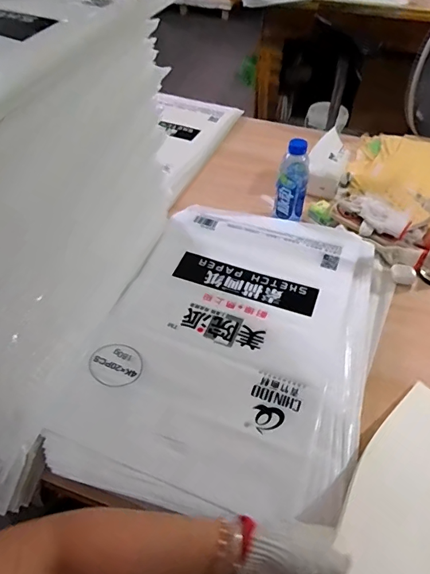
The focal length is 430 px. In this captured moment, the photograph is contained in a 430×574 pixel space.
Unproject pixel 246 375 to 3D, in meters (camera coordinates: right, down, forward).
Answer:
(0.050, 0.142, 0.688)

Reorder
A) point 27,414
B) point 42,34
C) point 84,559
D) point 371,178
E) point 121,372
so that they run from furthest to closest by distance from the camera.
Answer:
point 371,178 > point 121,372 > point 27,414 > point 42,34 > point 84,559

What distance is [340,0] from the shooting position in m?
2.175

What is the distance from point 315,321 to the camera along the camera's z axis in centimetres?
76.4

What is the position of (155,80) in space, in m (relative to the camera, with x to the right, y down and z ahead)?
(-0.093, -0.319, 0.660)

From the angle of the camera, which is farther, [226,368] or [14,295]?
[226,368]

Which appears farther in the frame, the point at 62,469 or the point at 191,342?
the point at 191,342

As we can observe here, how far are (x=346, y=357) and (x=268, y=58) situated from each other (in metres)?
2.052

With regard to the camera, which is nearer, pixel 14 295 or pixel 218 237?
pixel 14 295

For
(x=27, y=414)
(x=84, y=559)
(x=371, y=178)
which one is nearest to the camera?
(x=84, y=559)

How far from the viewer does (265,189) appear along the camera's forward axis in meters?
1.118

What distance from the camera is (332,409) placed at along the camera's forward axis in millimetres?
649

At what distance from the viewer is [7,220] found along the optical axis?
43.7 cm

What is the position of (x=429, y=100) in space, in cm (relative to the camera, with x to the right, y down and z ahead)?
(64.8, -56.5, 129.2)

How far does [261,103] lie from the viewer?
242.7 cm

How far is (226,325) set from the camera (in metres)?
0.757

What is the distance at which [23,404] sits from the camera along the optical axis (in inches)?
22.31

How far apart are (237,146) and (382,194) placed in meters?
0.415

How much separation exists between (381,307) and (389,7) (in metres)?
2.012

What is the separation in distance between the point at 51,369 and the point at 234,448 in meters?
0.285

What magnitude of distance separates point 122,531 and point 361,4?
8.273 ft

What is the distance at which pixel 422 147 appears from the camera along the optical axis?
1.185 metres

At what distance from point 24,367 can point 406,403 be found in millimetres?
575
